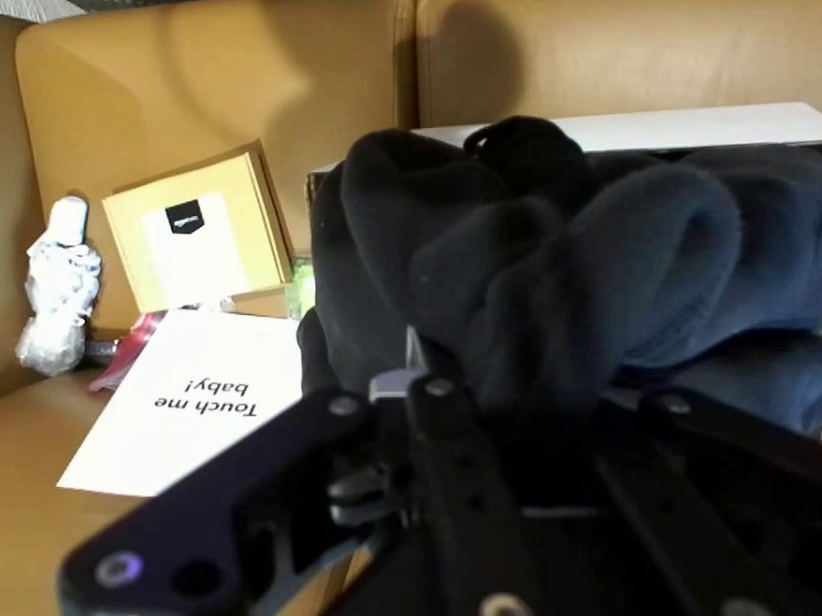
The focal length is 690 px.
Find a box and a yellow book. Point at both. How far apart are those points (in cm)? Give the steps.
Box: pixel (672, 137), depth: about 51.5 cm
Yellow book: pixel (194, 222), depth: about 87.1 cm
Offset in the image plane: about 43.6 cm
Depth offset = 87.1 - 51.5 = 35.6 cm
Total distance = sqrt(offset in the image plane^2 + depth offset^2) = sqrt(43.6^2 + 35.6^2) = 56.3 cm
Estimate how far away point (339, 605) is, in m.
0.08
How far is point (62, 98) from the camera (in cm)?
94.3
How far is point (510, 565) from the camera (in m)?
0.08
